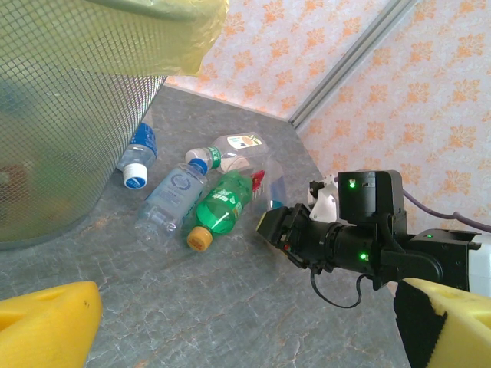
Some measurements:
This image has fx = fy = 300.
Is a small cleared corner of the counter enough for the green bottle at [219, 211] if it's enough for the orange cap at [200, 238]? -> no
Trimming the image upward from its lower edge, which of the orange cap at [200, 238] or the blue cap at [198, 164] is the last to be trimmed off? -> the blue cap
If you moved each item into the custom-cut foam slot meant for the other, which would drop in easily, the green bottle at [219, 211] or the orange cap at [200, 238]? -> the orange cap
